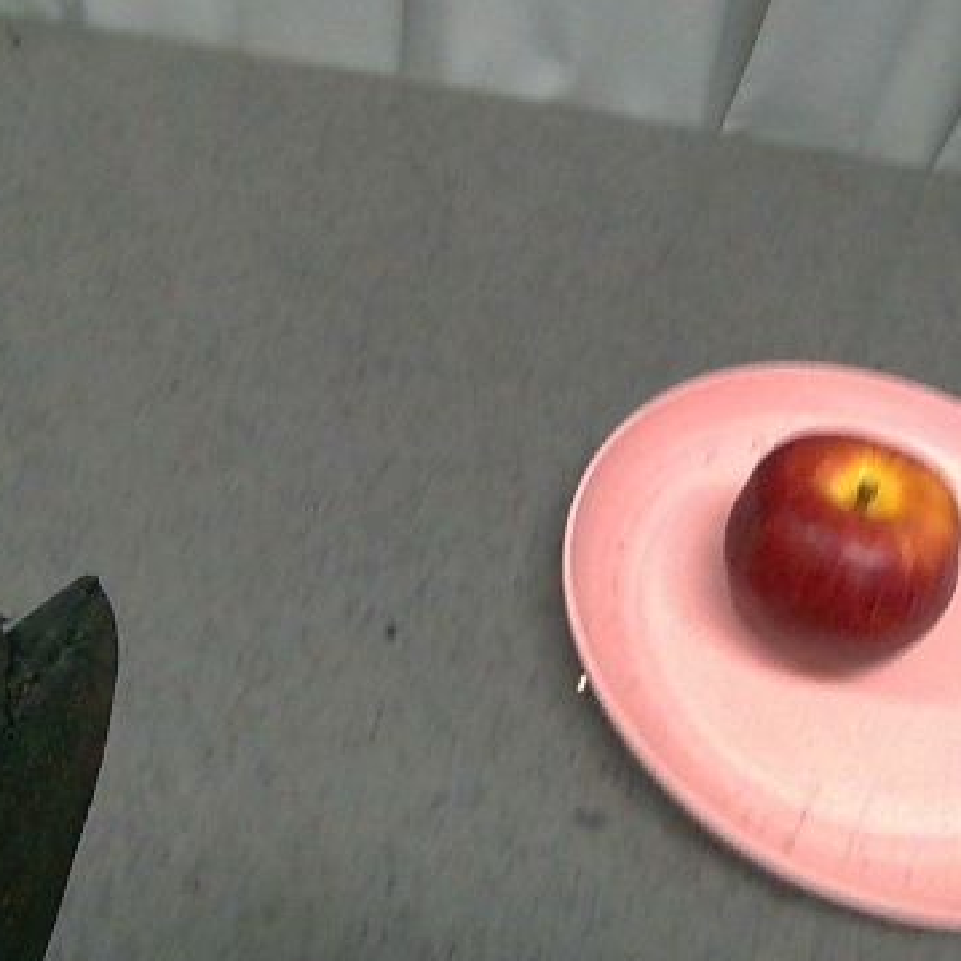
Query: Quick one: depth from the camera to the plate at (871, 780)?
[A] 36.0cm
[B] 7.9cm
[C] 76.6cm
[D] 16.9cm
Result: [A] 36.0cm
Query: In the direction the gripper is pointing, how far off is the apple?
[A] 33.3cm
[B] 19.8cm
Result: [B] 19.8cm
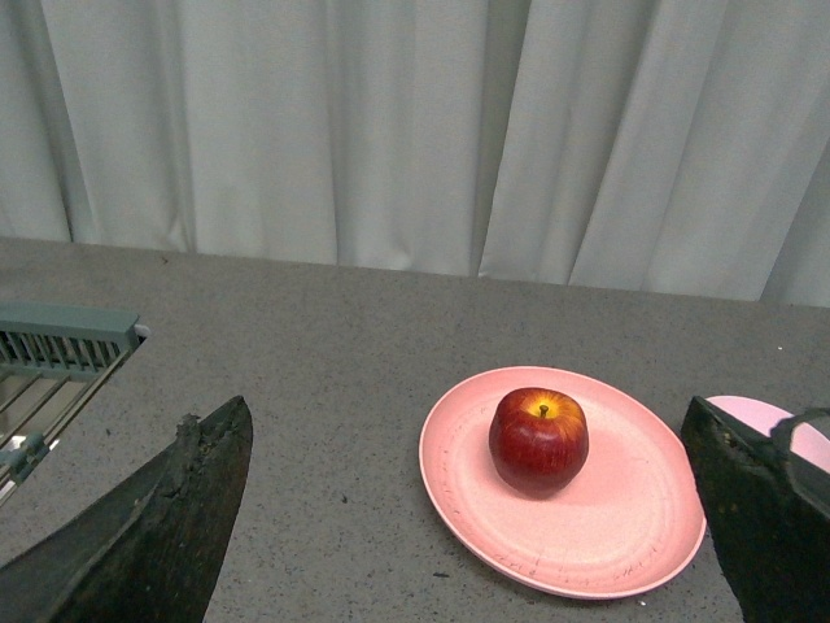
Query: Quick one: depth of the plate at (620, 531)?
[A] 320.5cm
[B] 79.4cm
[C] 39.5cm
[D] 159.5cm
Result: [C] 39.5cm
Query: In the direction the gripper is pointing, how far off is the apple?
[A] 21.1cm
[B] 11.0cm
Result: [A] 21.1cm
